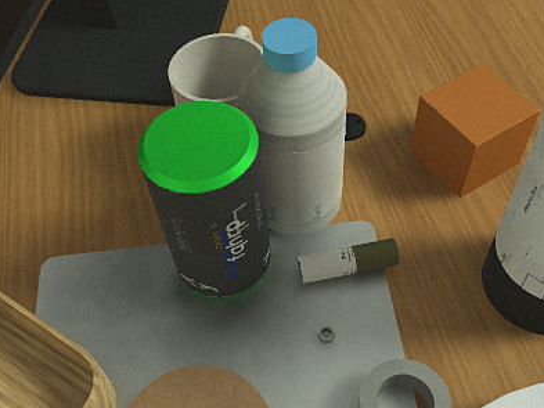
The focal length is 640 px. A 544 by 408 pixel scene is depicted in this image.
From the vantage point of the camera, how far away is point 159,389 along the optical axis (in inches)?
15.24

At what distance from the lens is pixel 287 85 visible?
14.26 inches

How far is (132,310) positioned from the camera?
1.394 feet

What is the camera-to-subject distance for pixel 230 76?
1.616 ft

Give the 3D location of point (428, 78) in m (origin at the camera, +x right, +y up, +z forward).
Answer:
(0.129, 0.104, 0.539)

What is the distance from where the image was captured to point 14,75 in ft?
1.828

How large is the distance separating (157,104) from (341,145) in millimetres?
195

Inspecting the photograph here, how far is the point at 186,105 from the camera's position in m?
0.363

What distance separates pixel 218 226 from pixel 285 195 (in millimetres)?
74

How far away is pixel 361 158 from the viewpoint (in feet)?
1.615

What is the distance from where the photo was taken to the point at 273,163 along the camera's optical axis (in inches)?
15.54

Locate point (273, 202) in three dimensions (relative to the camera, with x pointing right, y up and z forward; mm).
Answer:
(1, 1, 428)
